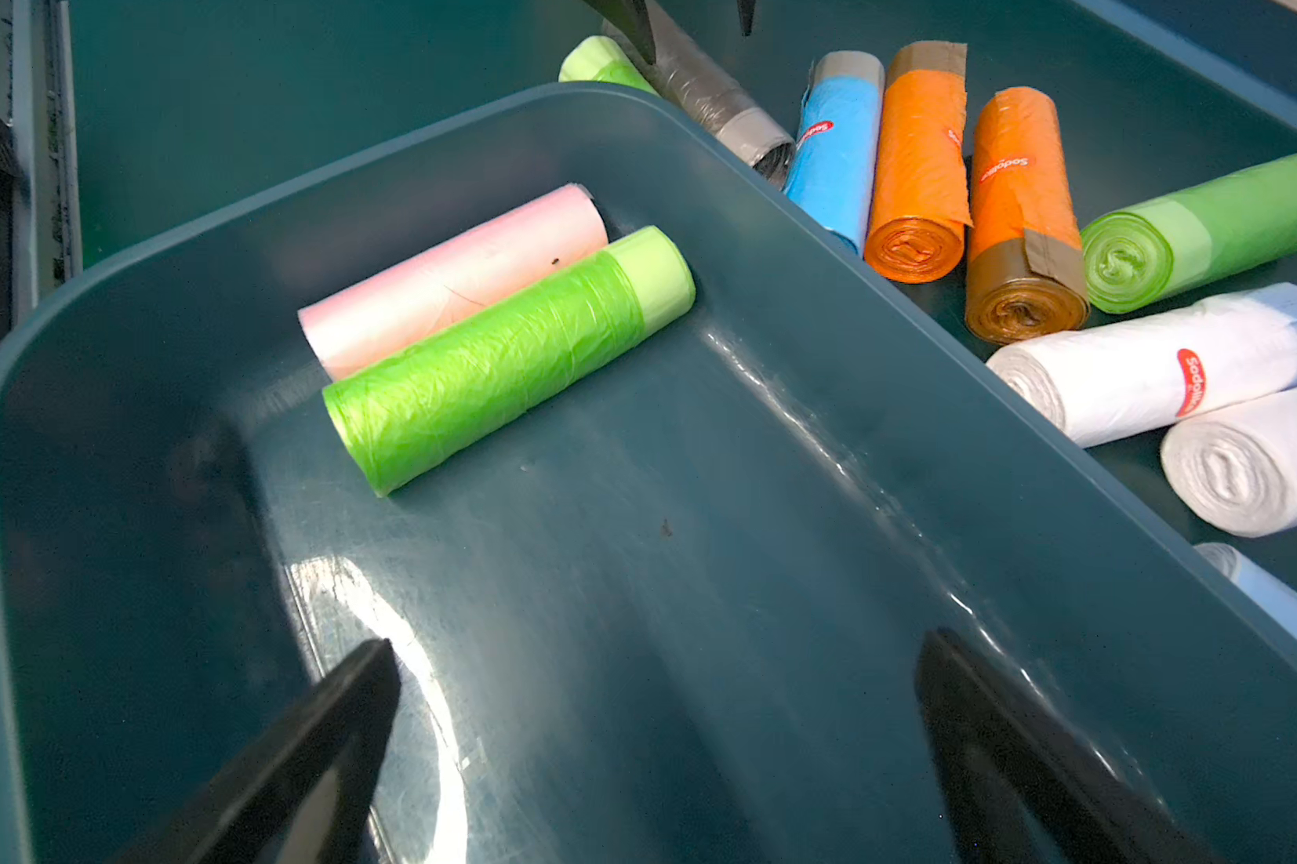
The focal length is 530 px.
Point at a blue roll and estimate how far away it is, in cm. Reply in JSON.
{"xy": [831, 179], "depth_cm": 27.0}
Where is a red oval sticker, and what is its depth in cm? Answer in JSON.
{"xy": [1192, 365], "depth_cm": 21.6}
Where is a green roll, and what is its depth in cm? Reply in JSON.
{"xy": [1186, 237], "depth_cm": 25.0}
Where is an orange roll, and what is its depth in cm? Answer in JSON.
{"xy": [920, 205], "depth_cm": 26.3}
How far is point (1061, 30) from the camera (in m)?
0.434
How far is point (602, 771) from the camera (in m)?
0.170
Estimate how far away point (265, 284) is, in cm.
20.0
